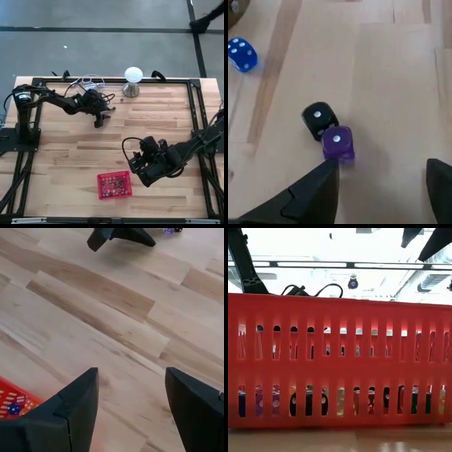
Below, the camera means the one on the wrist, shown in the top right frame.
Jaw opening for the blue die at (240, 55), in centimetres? Roughly 1.4 cm.
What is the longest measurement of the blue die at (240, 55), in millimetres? Roughly 20 mm.
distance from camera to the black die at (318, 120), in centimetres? Roughly 11.0 cm.
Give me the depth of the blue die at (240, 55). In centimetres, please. Roughly 13.5 cm.
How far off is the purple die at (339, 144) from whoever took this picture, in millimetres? Roughly 104 mm.
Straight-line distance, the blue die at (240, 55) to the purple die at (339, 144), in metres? Roughly 0.081 m.
